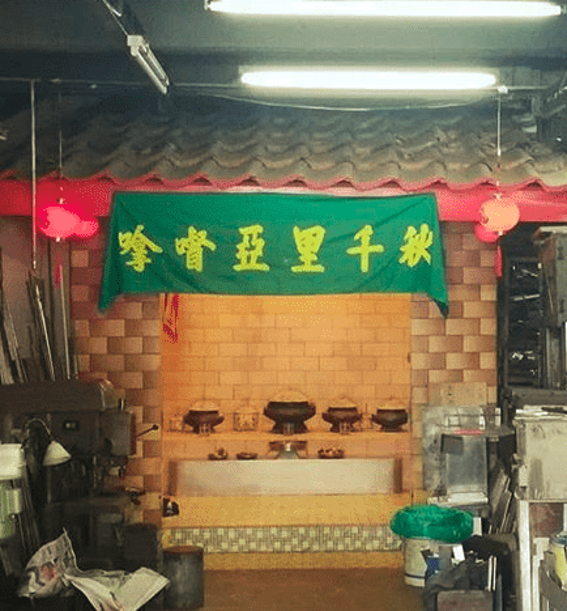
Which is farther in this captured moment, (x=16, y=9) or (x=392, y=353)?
(x=392, y=353)

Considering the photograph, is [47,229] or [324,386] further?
[324,386]

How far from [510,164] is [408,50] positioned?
1.98 meters

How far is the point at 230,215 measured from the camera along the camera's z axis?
964 centimetres

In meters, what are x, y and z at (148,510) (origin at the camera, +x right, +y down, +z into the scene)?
(-1.29, 1.95, 10.85)

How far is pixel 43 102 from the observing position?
35.4 feet

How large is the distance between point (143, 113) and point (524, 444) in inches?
211

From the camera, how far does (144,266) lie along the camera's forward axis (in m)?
9.64

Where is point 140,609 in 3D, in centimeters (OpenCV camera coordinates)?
(-121, 257, 966)

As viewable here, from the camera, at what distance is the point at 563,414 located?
771cm

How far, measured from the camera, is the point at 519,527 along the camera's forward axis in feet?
25.6

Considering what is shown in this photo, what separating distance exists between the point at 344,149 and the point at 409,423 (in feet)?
9.28

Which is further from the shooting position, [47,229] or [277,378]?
[277,378]

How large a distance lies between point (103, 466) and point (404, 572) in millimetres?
3022

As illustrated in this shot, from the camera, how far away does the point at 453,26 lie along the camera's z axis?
8.31 metres

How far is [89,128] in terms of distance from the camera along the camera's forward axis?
417 inches

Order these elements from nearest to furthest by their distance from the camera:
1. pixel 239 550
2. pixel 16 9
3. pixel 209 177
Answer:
pixel 16 9
pixel 209 177
pixel 239 550

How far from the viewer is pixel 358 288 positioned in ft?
31.6

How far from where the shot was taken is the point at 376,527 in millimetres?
11338

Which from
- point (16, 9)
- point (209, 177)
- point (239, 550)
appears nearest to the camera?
point (16, 9)

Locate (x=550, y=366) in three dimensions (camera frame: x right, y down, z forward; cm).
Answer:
(233, 53, 989)

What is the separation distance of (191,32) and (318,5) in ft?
6.23

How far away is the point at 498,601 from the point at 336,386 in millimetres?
4839
